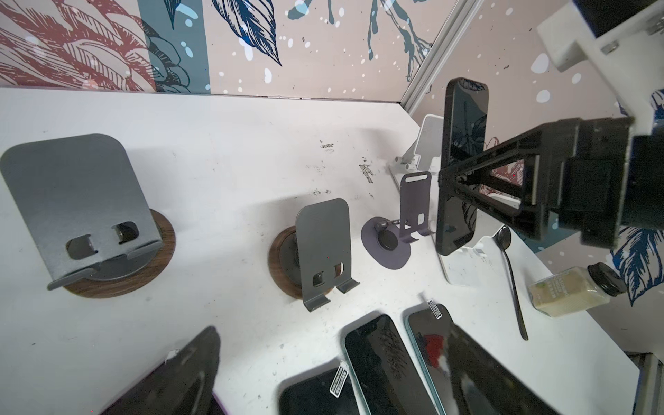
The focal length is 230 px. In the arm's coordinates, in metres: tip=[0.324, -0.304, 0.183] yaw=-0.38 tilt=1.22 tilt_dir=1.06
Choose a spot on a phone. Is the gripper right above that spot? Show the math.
Phone: at (466, 118)
Spot straight below the gripper: (265, 387)
Error right in the image ≈ 0.112 m
Error up in the image ≈ 0.160 m
Image right, in the arm's axes = (cos(yaw), sin(yaw)) = (cos(-0.38), sin(-0.38)) = (0.929, -0.371)
Image up, in the arm's axes = (-sin(yaw), cos(yaw)) = (0.371, 0.929)
Move = error right × image right + error up × image up = 0.112 × (0.929, -0.371) + 0.160 × (0.371, 0.929) = (0.163, 0.107) m
Goal = tip + move = (0.324, -0.304) + (0.163, 0.107) = (0.487, -0.197) m
Length of the move = √(0.163² + 0.107²) = 0.195 m
Lined up (within 0.02 m)? 0.195 ≥ 0.02, so no
